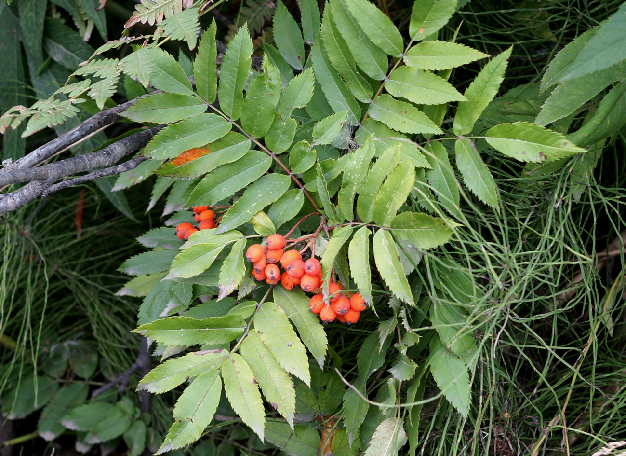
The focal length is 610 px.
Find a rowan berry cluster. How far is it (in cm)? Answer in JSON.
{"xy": [301, 279], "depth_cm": 32.4}
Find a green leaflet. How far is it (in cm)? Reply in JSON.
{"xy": [194, 330], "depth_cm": 33.4}
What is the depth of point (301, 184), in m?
0.366
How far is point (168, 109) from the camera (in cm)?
34.9
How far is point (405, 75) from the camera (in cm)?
34.9
